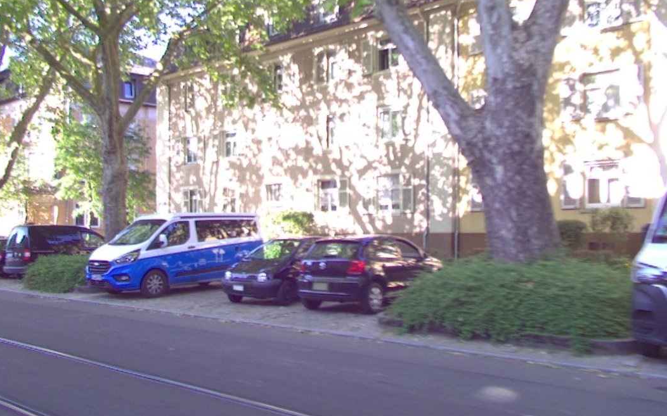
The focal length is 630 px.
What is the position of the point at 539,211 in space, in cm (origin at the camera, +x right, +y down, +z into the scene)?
(325, 6, 1012)

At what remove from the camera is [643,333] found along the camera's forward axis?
8398mm

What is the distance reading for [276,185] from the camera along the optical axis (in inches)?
1201

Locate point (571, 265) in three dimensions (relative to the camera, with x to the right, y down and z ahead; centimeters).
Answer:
(361, 85, 970)

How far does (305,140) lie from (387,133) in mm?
4321

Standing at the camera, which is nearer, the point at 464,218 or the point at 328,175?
the point at 464,218

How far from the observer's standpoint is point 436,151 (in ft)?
81.6

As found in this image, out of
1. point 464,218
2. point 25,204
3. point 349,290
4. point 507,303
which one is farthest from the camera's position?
point 25,204

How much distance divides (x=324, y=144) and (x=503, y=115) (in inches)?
739

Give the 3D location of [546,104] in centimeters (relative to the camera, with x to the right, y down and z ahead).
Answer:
(346, -164, 1048)

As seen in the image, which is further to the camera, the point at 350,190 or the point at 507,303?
the point at 350,190

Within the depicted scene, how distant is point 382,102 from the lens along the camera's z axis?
87.4ft

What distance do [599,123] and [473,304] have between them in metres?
14.5

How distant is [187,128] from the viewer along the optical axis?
35105mm

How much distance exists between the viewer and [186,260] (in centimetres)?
1579

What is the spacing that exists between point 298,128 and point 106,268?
53.2ft

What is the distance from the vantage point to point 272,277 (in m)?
13.0

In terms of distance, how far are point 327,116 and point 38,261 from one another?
570 inches

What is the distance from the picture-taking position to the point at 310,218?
85.2 feet

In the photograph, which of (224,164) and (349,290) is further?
(224,164)

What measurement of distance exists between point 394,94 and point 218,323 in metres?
16.9

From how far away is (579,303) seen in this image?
8.41m

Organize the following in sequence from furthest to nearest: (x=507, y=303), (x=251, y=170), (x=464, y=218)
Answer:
1. (x=251, y=170)
2. (x=464, y=218)
3. (x=507, y=303)
